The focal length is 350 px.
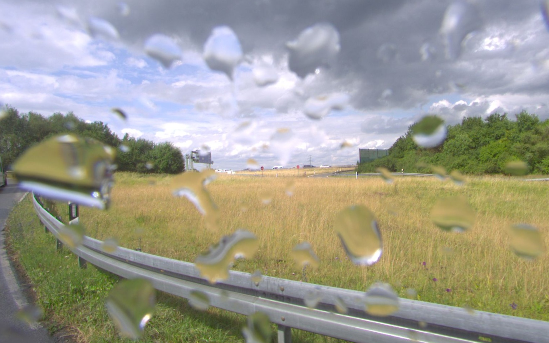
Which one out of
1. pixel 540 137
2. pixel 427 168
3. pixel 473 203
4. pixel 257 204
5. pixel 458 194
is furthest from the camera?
pixel 427 168

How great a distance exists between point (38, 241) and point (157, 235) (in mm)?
2486

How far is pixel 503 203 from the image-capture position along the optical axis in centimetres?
1969

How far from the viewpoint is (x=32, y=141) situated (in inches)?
2392

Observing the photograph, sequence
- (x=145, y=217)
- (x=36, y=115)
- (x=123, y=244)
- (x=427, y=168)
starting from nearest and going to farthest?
(x=123, y=244), (x=145, y=217), (x=427, y=168), (x=36, y=115)

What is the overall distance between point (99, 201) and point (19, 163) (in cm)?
5263

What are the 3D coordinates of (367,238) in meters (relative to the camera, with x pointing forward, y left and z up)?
(9.30, -2.50, -1.72)

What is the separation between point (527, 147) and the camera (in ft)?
150

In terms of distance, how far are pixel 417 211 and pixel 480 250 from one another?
929cm

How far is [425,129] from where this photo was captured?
223ft

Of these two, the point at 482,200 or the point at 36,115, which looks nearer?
the point at 482,200

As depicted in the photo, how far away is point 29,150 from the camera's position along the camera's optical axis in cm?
6018

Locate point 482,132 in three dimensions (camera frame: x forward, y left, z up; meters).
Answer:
(57.67, -34.94, 6.29)

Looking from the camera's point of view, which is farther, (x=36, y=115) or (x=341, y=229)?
(x=36, y=115)

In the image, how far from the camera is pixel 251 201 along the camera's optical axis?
17.4 meters

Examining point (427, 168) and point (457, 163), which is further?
point (427, 168)

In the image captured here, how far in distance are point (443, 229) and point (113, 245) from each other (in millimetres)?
10679

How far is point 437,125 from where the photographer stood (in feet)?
214

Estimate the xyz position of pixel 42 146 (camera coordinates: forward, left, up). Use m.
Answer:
(61.70, 39.62, 4.14)

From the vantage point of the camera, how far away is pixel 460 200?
2043 cm

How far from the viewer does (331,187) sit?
24844mm

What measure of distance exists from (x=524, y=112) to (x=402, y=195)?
132 feet

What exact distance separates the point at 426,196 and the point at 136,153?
62425 mm
